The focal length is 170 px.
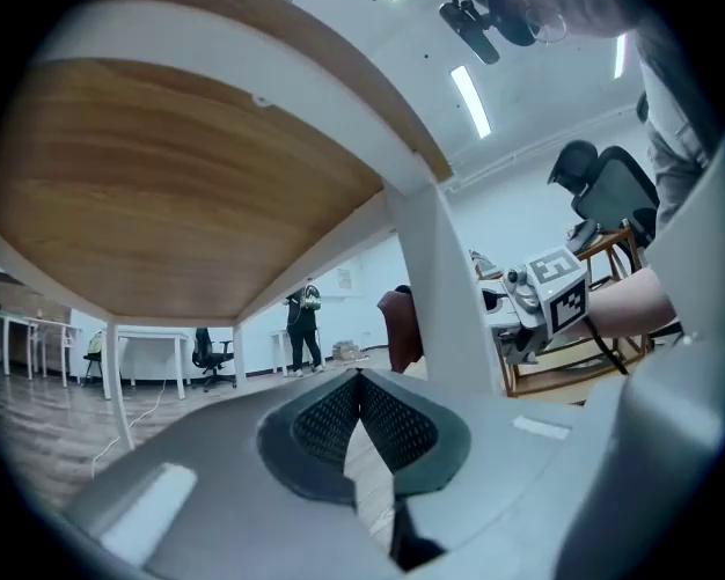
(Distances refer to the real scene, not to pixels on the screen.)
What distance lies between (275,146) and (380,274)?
448.9cm

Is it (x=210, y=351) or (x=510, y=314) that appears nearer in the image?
(x=510, y=314)

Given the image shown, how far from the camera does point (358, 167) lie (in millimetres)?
159

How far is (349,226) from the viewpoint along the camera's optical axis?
23.5 centimetres

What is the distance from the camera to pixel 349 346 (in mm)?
3827

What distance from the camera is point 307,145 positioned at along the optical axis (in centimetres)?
12.4

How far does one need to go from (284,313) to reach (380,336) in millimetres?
2462

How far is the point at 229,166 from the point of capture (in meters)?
0.119

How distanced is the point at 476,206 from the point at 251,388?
15.974 feet

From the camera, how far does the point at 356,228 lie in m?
0.225

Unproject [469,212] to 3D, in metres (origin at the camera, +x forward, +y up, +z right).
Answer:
(3.089, 1.576, 2.206)

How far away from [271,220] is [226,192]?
7.2 centimetres

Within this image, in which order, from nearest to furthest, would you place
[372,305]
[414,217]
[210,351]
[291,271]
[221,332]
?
[414,217], [291,271], [210,351], [221,332], [372,305]

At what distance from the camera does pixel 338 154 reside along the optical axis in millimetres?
141

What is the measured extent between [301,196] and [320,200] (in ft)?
0.080

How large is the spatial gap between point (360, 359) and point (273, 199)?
3.410 metres

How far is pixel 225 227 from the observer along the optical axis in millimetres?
198

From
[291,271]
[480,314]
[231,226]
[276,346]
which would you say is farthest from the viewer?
[276,346]

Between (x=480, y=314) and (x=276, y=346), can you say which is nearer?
(x=480, y=314)

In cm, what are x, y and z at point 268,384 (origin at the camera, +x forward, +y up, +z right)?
(199.2, -127.4, -124.2)

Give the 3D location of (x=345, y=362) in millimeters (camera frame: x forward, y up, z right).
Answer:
(3153, -1380, -312)

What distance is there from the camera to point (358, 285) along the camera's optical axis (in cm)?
490.4

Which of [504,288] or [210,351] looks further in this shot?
[210,351]
